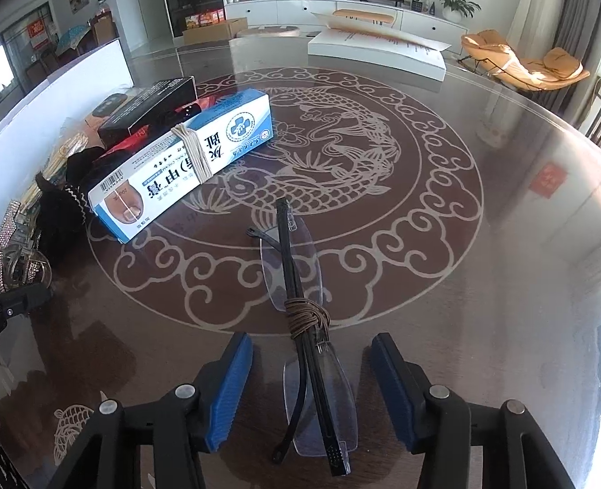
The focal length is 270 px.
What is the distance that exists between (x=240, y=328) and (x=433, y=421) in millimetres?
100

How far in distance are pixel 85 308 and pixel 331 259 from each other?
0.166 metres

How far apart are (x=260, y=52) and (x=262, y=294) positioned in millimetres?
409

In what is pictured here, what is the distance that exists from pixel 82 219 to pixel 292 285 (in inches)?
7.13

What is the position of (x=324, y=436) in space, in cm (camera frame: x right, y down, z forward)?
(0.9, 7.4, 8.6)

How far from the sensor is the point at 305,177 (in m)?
0.187

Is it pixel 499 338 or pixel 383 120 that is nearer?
pixel 499 338

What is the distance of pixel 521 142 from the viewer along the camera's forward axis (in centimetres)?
23.3

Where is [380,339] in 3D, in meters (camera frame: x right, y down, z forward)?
(0.034, 0.040, 0.108)

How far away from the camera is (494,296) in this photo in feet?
0.440

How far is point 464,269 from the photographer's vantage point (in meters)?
0.145

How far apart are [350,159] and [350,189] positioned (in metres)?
0.032

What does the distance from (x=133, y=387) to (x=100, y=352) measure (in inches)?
1.34

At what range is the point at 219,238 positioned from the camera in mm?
162

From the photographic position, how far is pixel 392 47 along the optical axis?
12.49 inches

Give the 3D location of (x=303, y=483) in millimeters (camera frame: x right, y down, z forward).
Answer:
(0, 107, 88)

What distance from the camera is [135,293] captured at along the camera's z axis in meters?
0.143

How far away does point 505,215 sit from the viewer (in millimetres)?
168

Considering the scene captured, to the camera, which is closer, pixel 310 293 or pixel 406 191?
pixel 310 293

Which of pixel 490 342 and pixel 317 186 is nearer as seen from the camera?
pixel 490 342

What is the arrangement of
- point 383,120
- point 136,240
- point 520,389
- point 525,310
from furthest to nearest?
point 383,120, point 136,240, point 525,310, point 520,389

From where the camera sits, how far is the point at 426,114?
0.797ft

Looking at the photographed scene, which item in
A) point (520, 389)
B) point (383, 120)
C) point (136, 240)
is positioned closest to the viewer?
point (520, 389)
